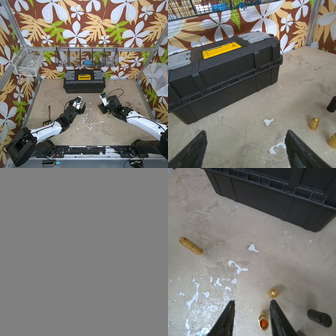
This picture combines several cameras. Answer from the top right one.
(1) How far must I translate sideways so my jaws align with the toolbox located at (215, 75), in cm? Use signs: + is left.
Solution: 9.1
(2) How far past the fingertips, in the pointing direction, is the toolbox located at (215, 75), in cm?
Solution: 19.0
